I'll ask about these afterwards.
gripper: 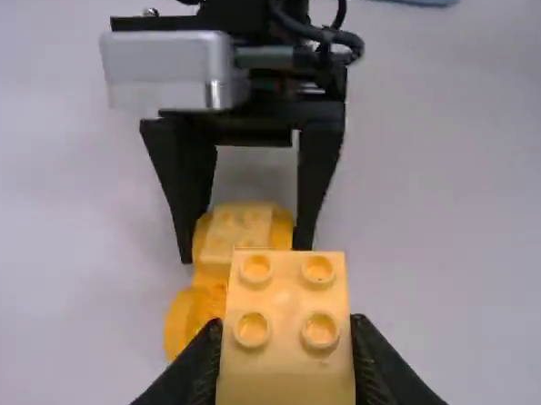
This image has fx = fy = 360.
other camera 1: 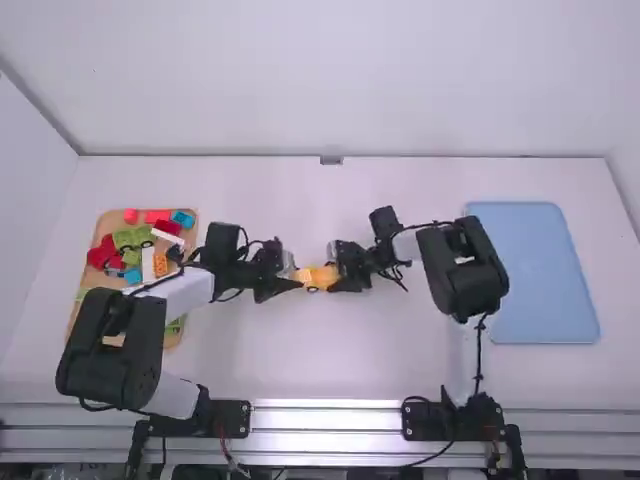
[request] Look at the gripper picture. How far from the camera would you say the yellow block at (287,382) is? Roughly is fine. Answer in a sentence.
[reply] The yellow block at (287,382) sits about 8 cm away.
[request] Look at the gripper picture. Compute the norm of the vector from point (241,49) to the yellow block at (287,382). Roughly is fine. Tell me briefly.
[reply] Estimated: 11 cm.
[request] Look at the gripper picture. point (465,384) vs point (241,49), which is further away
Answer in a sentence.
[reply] Point (465,384) is more distant.
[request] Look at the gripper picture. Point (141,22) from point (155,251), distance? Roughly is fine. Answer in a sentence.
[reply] It's about 14 cm.
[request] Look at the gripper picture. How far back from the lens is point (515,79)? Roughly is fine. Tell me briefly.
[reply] Around 33 cm.
